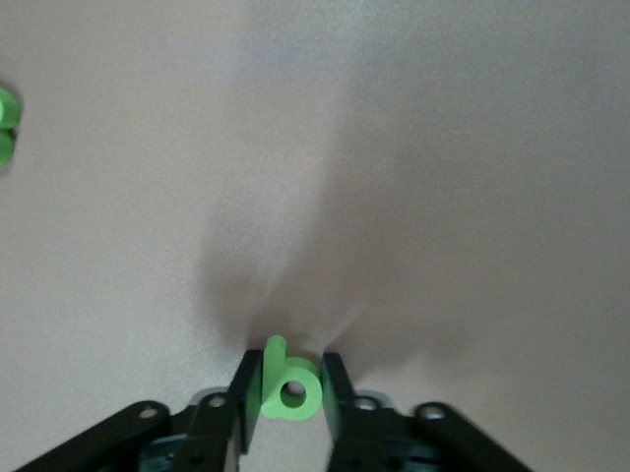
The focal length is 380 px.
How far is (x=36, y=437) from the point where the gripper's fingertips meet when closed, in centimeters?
11.5

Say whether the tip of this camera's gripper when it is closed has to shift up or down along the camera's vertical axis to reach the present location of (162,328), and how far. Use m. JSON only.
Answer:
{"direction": "up", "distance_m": 0.026}

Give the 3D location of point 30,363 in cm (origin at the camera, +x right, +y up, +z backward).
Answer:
(-12.2, -5.2, -16.0)

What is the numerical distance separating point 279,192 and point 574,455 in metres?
0.160

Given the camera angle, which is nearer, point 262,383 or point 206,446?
point 206,446

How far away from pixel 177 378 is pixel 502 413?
13.4 centimetres

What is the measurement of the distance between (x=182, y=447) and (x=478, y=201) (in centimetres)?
12.2

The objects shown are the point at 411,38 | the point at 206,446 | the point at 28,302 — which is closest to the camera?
the point at 206,446

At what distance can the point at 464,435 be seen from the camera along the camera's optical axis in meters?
0.102

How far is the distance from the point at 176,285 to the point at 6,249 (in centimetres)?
7.1

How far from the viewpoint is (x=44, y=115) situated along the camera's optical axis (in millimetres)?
144

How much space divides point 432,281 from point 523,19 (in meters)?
0.097

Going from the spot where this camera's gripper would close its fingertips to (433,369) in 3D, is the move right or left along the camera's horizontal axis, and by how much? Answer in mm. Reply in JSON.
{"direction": "right", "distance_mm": 56}

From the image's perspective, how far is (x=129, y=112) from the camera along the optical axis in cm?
14.2

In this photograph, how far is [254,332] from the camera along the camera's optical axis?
0.502 feet

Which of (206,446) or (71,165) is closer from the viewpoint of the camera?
(206,446)

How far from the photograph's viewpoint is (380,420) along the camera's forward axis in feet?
0.361

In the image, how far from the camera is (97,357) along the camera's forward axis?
0.158 m

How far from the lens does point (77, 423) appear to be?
164 mm

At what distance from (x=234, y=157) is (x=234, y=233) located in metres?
0.029

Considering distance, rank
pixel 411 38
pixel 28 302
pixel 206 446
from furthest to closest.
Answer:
pixel 28 302
pixel 411 38
pixel 206 446

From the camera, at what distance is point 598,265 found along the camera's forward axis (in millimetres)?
142

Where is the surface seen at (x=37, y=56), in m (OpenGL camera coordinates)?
(-0.104, 0.068, -0.140)

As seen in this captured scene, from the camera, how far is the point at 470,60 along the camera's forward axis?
133 millimetres

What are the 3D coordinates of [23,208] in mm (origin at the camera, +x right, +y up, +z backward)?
(-117, 12, -150)

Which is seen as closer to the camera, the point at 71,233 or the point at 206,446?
the point at 206,446

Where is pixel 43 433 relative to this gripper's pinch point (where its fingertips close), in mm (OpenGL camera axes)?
(-109, -22, -1)
